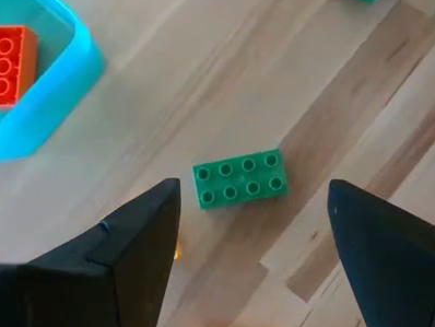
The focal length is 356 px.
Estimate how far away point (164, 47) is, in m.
0.285
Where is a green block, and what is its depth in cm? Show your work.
Pixel: (239, 179)
Edge pixels: (195, 188), (284, 170)
Size in pixels = √((284 − 195)² + (188 − 170)²) = 91 px
True size ≈ 6.3 cm
Depth = focal length × true size ÷ size in pixels = 356 × 6.3 ÷ 91 = 24.6 cm
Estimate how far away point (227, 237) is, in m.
0.263
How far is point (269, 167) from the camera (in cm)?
24.6
